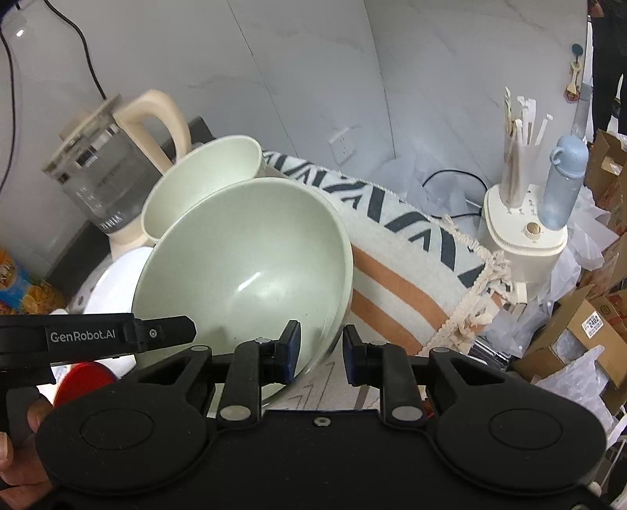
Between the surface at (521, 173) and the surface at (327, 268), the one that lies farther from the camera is the surface at (521, 173).
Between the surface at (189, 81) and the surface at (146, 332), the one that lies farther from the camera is the surface at (189, 81).
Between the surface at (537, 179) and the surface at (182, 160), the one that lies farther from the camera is the surface at (537, 179).
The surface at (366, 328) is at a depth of 219 mm.
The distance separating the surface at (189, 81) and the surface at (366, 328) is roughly 514 mm.
